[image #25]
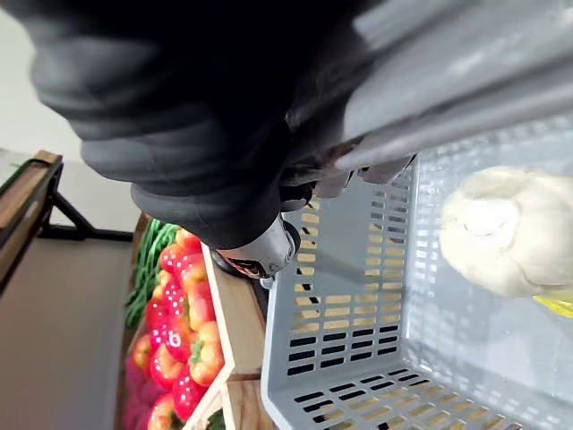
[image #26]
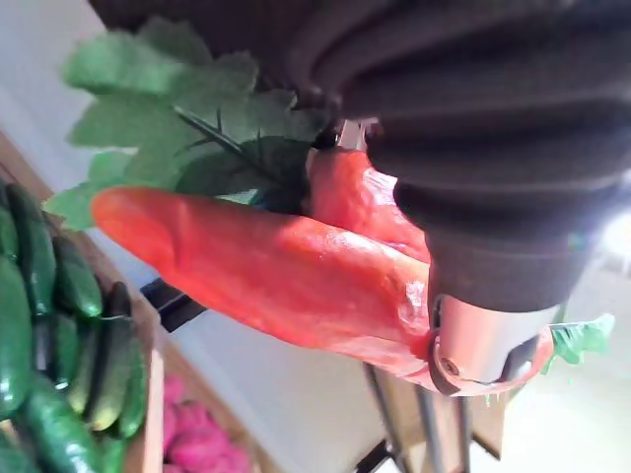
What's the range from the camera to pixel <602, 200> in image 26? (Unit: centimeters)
Maybe 9.8 centimetres.
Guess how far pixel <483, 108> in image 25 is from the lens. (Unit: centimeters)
Somewhere near 4.6 centimetres.
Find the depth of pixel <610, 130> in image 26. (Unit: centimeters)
Estimated at 8.0 centimetres.
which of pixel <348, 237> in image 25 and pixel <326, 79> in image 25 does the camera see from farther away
I'd go with pixel <348, 237> in image 25.
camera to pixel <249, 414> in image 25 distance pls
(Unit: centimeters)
It's 31.6 centimetres away.
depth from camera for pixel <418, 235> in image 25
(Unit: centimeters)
I'd estimate 32.1 centimetres.
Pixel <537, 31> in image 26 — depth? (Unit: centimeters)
7.4 centimetres, roughly.
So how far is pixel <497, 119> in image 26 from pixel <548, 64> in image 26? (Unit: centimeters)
Approximately 1.9 centimetres.
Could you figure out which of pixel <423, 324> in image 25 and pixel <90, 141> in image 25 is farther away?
It's pixel <423, 324> in image 25.
